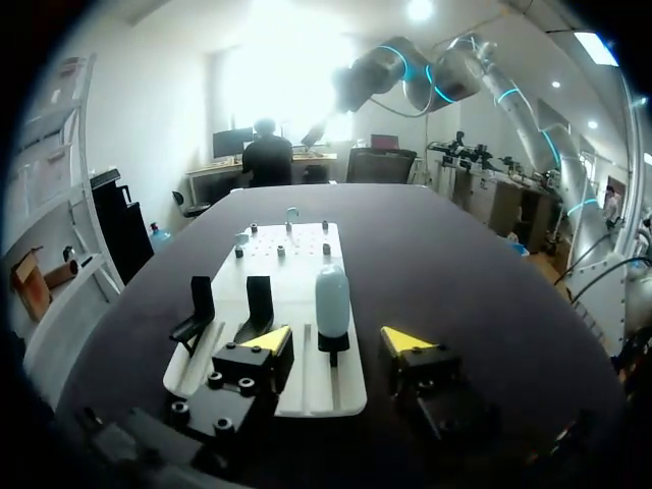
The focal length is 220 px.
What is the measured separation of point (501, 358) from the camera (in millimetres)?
128

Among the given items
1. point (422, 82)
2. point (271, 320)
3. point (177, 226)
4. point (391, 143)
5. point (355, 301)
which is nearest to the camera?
point (271, 320)

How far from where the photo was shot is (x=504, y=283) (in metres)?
0.218

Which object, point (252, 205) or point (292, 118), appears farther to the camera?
point (292, 118)

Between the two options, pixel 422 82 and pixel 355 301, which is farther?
pixel 422 82

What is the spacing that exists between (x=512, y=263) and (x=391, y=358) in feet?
1.039

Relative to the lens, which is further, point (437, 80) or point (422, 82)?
point (422, 82)

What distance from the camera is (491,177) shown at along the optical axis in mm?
1297

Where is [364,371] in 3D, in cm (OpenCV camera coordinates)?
(2.1, 9.0, 14.0)

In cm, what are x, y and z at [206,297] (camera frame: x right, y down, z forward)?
(-11.8, 4.4, 16.8)

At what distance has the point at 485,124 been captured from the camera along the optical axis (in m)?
1.925

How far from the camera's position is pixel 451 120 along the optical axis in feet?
7.054

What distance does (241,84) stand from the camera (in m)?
2.003

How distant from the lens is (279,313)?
186 mm

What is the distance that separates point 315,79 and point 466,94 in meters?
2.602

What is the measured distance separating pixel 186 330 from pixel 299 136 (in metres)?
2.432

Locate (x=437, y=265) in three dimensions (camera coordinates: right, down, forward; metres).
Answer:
(0.137, 0.021, 0.264)

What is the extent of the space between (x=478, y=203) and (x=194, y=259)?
1.966 m

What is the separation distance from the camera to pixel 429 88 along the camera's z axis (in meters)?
0.302

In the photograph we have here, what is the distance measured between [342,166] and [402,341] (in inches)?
101.11

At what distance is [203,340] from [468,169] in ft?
6.913

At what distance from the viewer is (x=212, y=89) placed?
1.952 m

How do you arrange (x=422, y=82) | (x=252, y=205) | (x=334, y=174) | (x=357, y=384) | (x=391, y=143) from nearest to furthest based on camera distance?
1. (x=357, y=384)
2. (x=422, y=82)
3. (x=252, y=205)
4. (x=391, y=143)
5. (x=334, y=174)
